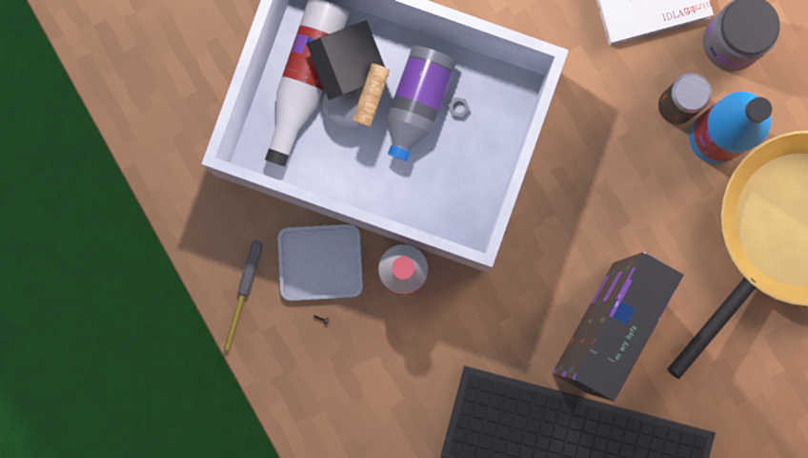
For the log: distance between the jar located at 741,33 and the bottle located at 302,77 (meters)? Tell me briefly.
approx 0.59m
In this photo, does pixel 354,78 lie less than 4m from the point the shot was taken from?
yes
What distance separates pixel 804,395 from the box located at 617,325 (meters)? Tell me briefly.
It comes to 0.44m.
What depth would a depth sensor at the camera report for the jar located at 741,33 (meters)? Tell me briefly.
Close to 2.32m.
How far from the camera would you say the box located at 617,325 is (meters)? Tell me briefly.
Approximately 2.12m.
